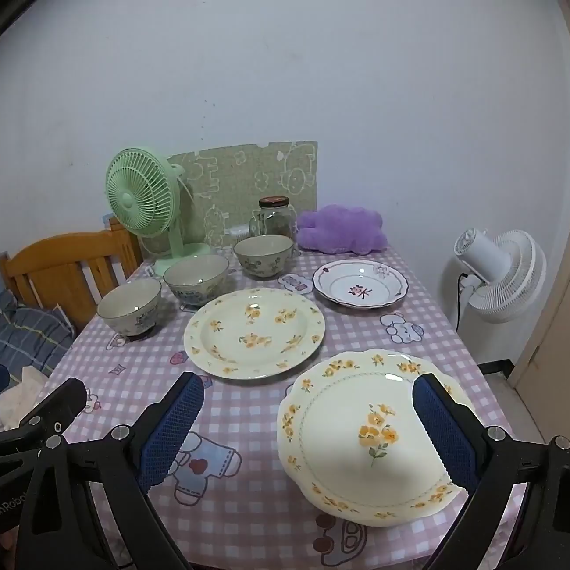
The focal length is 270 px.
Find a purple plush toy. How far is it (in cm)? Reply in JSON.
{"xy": [335, 228], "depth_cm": 64.1}
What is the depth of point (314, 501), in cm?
17.8
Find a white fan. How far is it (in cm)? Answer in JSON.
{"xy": [507, 266], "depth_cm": 57.6}
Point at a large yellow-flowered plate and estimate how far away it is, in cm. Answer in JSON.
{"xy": [357, 450], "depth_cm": 24.5}
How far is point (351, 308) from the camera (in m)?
0.470
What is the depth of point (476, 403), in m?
0.281
